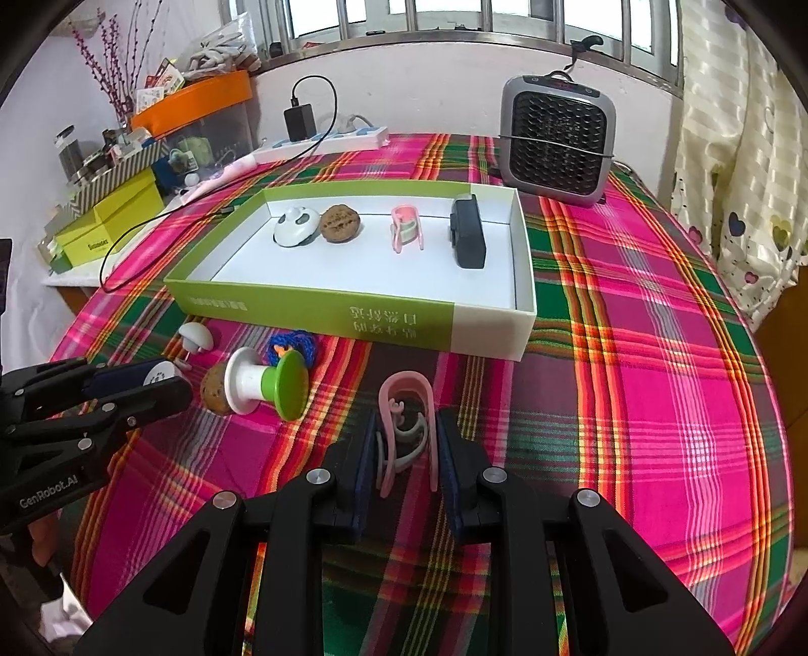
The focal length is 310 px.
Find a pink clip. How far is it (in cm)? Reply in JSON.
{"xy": [405, 228], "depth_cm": 22.0}
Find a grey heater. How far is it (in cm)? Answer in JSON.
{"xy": [556, 130], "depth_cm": 21.7}
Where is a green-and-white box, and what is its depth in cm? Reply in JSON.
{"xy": [318, 297], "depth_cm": 14.9}
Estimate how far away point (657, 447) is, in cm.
11.2
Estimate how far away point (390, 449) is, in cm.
10.9
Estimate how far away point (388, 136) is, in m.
0.450
